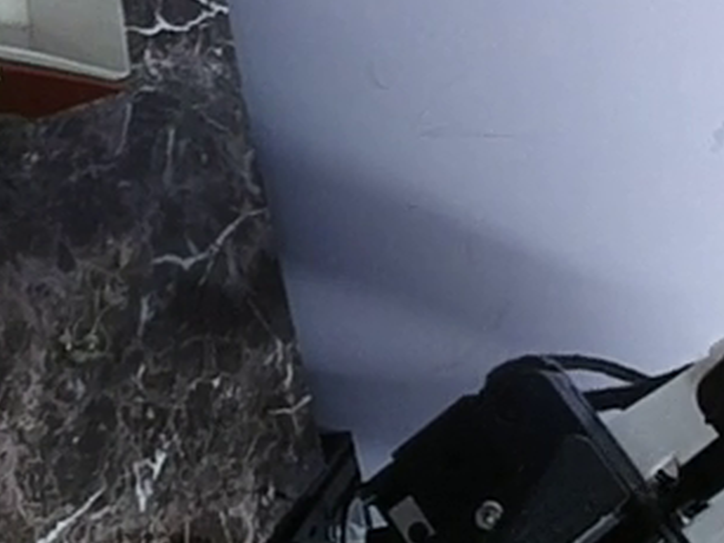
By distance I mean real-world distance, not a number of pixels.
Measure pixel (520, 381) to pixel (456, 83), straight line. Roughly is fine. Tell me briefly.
It comes to 552 millimeters.
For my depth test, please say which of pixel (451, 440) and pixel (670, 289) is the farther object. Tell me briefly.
Farther: pixel (670, 289)
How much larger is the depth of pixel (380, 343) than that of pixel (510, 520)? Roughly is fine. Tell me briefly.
Roughly 619 millimeters.
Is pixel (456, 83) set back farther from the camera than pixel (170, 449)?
Yes
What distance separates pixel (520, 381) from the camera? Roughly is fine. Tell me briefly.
188 millimeters or so.
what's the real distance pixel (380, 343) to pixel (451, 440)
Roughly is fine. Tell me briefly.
Straight line: 565 millimeters.
